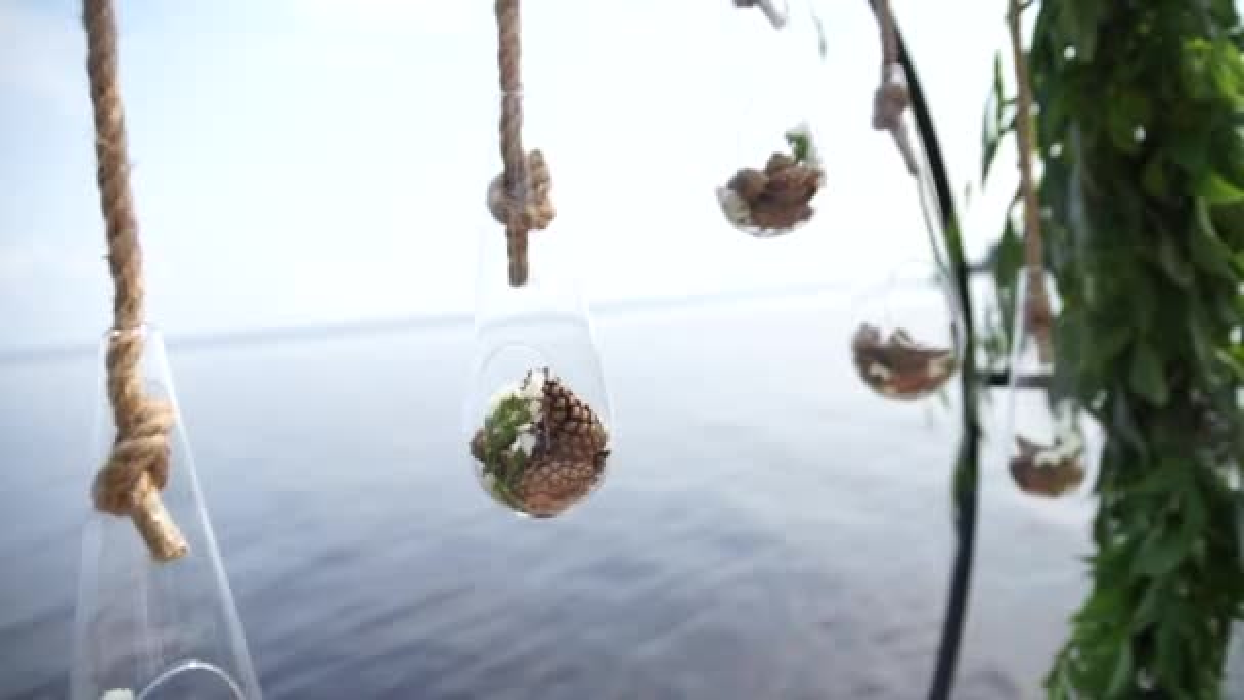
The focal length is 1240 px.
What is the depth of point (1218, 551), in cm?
86.9
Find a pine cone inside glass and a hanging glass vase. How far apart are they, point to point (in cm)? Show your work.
Pine cone inside glass: pixel (541, 447), depth ≈ 59.8 cm
Hanging glass vase: pixel (535, 367), depth ≈ 58.5 cm
Gap in the image plane ≈ 3.9 cm
Depth gap = 59.8 - 58.5 = 1.3 cm
Straight-line distance = √(gap in the image plane² + depth gap²) = √(3.9² + 1.3²) = 4.1 cm
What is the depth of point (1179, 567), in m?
0.871
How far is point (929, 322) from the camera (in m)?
0.688
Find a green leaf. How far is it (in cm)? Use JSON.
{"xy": [1210, 246], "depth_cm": 80.0}
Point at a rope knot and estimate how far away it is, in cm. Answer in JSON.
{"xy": [131, 432], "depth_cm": 46.0}
